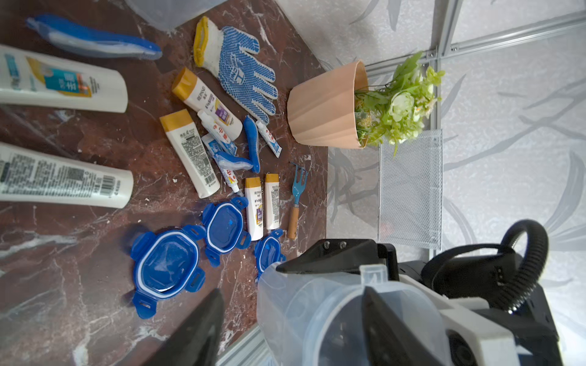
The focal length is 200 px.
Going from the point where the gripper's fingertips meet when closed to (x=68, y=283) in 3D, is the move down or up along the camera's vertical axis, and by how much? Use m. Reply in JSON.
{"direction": "down", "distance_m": 0.043}

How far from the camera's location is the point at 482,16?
577mm

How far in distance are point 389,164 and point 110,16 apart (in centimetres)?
80.7

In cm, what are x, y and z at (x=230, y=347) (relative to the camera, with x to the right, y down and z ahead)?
(-11.5, 29.3, 38.8)

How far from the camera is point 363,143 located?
55.1 cm

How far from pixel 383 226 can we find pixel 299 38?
657 millimetres

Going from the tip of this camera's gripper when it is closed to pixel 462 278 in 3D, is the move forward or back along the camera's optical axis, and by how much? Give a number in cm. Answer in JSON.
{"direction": "forward", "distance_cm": 8.9}

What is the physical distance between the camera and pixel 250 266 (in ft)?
1.43

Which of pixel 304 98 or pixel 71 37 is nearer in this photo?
pixel 71 37

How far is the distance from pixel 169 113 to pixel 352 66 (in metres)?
0.38

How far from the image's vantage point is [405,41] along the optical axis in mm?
690

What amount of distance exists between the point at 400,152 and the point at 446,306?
73.9 centimetres

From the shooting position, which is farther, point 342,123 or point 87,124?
point 342,123

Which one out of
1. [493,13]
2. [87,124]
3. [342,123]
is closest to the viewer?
[87,124]

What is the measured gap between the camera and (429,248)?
70.1cm

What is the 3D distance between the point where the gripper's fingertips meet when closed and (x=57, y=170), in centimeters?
22.8

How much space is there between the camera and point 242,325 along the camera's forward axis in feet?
1.36

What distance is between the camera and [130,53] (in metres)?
0.23

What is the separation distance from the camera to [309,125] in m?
0.52

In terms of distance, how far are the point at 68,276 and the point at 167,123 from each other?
0.18 metres

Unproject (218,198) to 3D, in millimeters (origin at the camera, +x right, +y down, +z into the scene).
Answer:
(-128, 27, 360)

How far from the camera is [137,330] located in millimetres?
254

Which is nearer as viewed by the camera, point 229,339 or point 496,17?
point 229,339

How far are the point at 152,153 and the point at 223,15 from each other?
0.881 ft

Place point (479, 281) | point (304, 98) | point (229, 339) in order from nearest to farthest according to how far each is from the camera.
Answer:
point (479, 281)
point (229, 339)
point (304, 98)

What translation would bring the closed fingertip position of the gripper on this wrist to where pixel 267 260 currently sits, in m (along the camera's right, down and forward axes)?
(-0.056, 0.121, 0.384)

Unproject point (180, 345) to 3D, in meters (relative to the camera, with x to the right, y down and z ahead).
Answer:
(-0.035, 0.048, 0.064)
